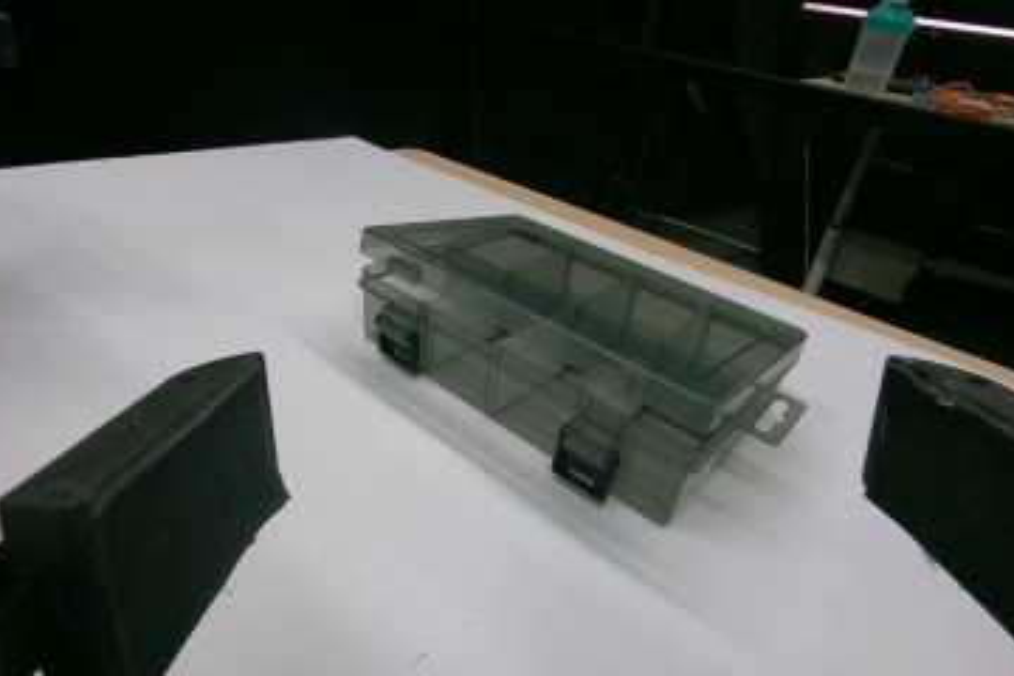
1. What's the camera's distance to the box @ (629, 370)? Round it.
23 centimeters
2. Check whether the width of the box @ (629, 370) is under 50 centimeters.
Yes
